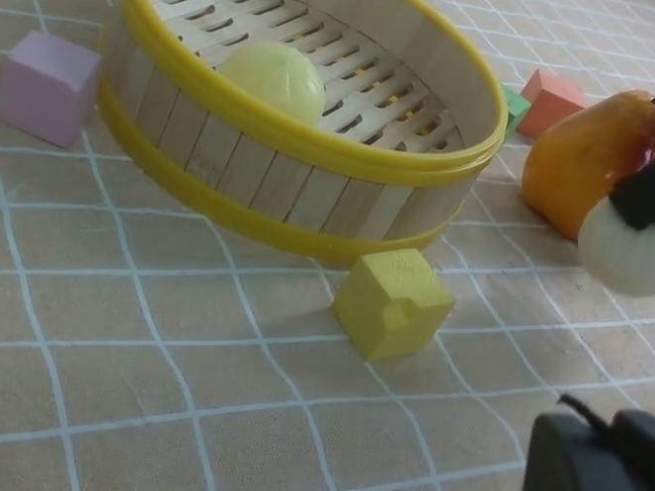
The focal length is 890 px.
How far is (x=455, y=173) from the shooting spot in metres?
0.441

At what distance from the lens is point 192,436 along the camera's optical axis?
330 mm

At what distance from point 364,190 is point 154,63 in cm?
11.3

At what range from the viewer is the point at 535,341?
473mm

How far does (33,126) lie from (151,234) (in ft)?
0.257

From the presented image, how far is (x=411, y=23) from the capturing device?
22.19 inches

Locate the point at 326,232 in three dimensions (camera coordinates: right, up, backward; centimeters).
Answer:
(-0.1, 0.6, -43.1)

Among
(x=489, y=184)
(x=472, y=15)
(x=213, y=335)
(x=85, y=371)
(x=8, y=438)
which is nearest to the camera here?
(x=8, y=438)

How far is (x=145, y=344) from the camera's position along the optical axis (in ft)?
1.153

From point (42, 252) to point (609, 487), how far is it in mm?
304

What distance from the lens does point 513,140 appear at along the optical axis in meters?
0.633

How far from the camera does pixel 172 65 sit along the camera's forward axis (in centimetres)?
40.0

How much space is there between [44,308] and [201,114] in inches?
4.61

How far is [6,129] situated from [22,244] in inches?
2.98

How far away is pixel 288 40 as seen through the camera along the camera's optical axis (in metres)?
0.534

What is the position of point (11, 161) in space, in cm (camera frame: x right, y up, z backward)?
(-14.3, 3.8, -39.5)

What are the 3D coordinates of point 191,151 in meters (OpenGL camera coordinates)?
(-0.064, 0.044, -0.415)

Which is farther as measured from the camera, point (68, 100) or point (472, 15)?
point (472, 15)

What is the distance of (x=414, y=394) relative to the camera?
0.399 meters

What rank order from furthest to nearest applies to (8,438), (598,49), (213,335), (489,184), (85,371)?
(598,49) > (489,184) > (213,335) > (85,371) > (8,438)

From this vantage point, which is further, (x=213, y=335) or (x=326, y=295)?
(x=326, y=295)

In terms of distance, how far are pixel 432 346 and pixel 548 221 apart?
0.549 feet

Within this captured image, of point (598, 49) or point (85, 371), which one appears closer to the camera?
point (85, 371)
